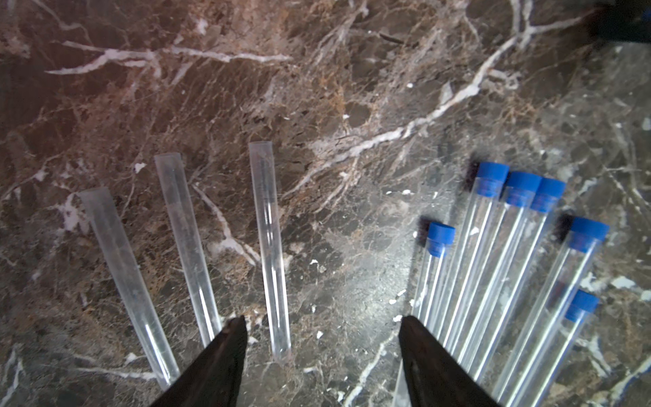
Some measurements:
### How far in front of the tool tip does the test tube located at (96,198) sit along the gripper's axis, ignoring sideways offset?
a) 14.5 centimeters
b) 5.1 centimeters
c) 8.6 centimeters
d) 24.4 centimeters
c

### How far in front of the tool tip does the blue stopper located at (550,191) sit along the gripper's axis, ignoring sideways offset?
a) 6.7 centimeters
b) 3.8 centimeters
a

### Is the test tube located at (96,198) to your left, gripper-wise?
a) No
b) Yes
b

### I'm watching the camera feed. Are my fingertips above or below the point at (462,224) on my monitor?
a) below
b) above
a

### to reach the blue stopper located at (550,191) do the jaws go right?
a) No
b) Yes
b

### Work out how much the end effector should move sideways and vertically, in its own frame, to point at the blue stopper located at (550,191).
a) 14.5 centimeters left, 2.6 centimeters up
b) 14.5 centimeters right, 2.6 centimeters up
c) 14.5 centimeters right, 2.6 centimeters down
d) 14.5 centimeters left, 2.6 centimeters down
b

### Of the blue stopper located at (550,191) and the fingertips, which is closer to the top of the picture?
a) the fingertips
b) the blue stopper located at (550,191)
b

